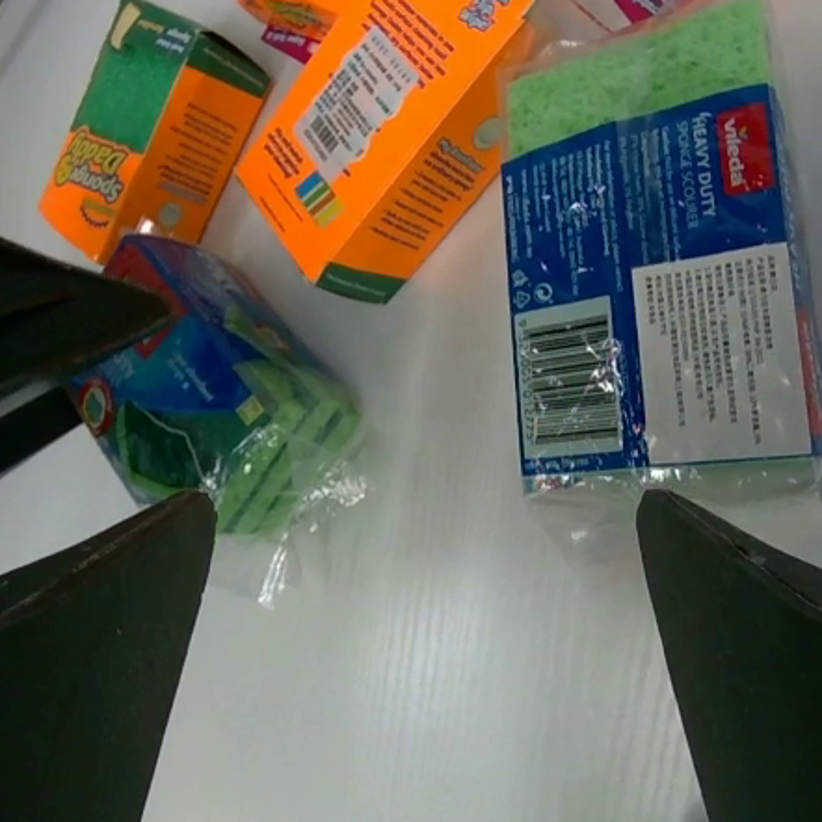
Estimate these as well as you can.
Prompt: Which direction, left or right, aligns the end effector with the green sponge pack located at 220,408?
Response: left

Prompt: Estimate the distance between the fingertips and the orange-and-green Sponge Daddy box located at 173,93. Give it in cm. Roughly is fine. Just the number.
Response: 26

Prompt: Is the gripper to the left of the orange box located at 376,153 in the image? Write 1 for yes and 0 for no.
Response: 0

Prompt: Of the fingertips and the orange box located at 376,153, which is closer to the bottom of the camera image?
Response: the fingertips

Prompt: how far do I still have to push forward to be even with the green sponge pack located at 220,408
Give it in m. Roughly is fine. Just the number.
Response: 0.09

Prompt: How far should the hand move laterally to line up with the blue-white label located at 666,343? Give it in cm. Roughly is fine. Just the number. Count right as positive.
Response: 6

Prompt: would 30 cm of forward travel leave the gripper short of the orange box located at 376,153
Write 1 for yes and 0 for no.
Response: 0

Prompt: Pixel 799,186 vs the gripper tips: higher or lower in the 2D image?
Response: higher

